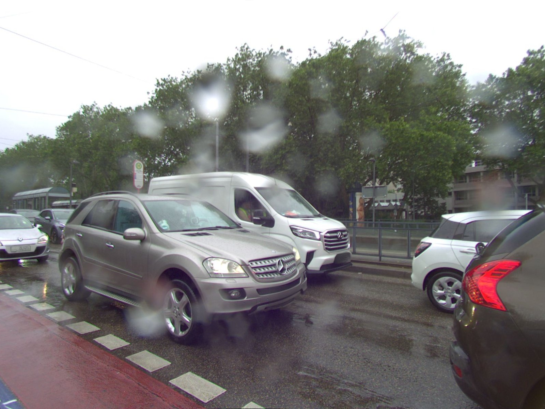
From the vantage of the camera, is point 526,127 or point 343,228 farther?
point 526,127

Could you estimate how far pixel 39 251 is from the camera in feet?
30.0

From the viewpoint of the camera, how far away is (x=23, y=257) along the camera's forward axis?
346 inches

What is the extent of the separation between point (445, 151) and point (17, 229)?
30.6 m

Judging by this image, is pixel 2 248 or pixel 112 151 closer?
pixel 2 248

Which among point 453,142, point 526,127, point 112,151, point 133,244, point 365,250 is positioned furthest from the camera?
point 112,151

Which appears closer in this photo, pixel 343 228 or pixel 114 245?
pixel 114 245

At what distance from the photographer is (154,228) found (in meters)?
4.20

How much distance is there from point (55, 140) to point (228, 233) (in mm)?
77708

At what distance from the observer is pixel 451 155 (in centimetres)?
2960

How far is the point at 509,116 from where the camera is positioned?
43.7 metres

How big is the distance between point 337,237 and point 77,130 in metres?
66.5

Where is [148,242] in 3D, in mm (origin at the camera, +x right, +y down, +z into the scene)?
(-1565, 460, 4185)

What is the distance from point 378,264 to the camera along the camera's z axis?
873 centimetres

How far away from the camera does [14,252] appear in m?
8.66

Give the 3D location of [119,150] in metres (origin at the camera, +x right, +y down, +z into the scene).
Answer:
(-22.81, -7.81, 49.23)

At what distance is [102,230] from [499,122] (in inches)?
1913

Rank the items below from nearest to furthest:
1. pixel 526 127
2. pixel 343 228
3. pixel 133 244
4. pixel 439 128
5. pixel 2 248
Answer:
pixel 133 244
pixel 343 228
pixel 2 248
pixel 439 128
pixel 526 127

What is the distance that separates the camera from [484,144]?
43105 mm

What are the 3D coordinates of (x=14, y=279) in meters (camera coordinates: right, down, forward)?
(-6.89, 1.97, 8.68)

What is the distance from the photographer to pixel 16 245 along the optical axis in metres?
8.75

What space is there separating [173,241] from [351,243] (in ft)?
15.2

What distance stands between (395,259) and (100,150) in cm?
5133
